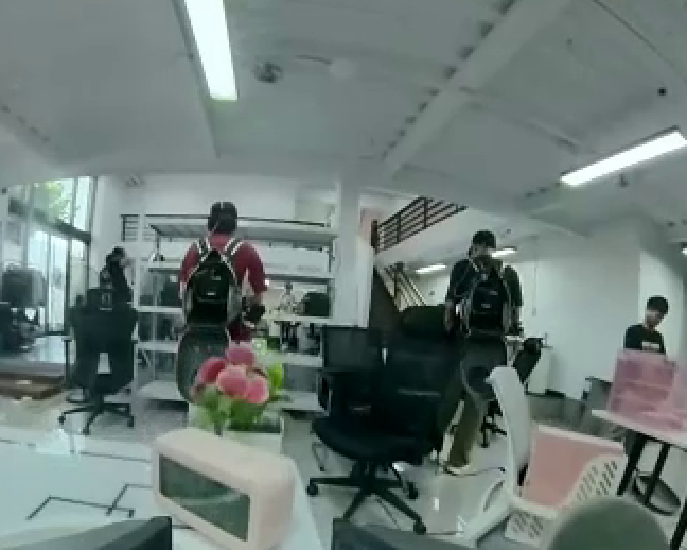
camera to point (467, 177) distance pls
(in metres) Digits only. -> 4.07
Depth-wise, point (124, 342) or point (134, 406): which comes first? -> point (124, 342)
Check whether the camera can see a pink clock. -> yes
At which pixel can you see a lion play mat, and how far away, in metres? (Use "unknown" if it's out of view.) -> unknown
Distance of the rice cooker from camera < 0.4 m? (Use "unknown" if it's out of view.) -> unknown
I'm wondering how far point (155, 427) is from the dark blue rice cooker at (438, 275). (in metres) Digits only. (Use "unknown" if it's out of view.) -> unknown
